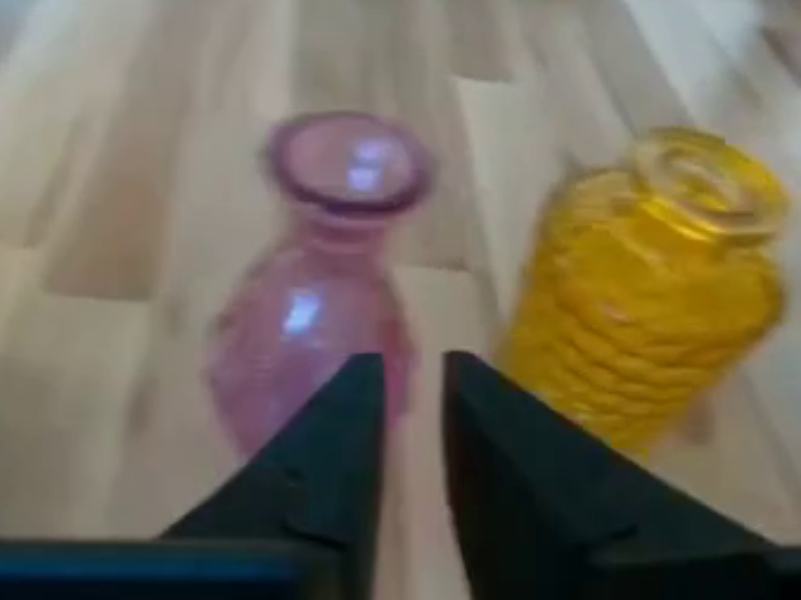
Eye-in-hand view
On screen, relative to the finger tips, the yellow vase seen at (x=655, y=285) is higher.
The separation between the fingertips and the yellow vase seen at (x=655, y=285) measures 5 inches.
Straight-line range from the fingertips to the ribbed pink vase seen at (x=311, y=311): 3 inches.
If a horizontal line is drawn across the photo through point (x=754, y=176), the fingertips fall below it.
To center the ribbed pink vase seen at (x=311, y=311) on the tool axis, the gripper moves 1 inch to the left and 1 inch down.
